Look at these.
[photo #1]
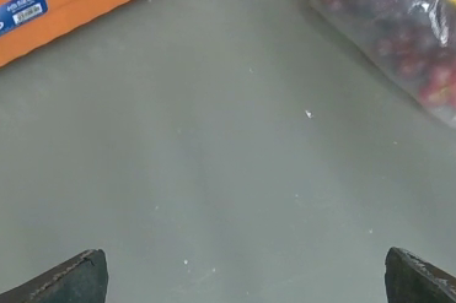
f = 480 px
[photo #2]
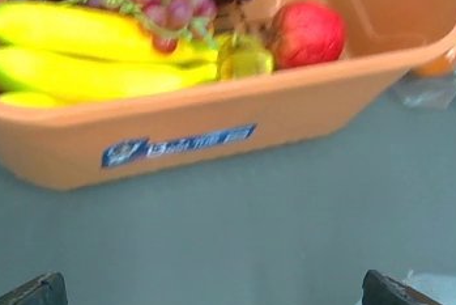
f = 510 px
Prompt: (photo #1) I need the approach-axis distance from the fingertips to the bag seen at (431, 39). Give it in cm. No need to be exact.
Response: about 28 cm

